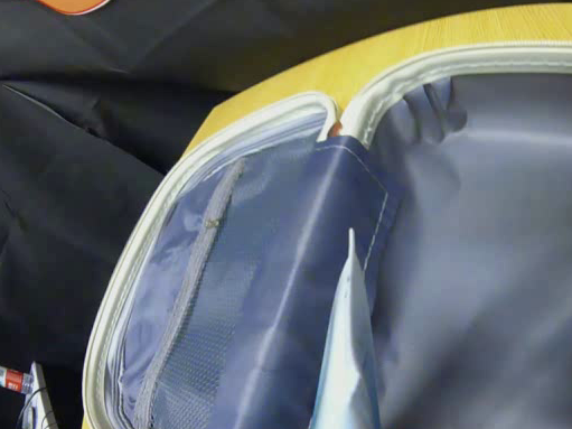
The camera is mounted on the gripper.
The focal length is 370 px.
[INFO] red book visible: No.
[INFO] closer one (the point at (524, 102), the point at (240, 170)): The point at (524, 102).
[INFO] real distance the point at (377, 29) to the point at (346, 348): 421 mm.
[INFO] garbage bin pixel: No garbage bin in view.
